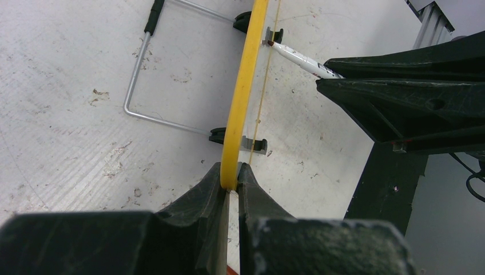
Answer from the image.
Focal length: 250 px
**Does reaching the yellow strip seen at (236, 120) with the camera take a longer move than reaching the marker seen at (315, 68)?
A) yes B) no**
B

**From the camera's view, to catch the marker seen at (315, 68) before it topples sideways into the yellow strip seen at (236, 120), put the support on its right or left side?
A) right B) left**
B

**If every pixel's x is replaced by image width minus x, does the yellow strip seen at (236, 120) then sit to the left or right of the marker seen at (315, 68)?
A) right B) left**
A

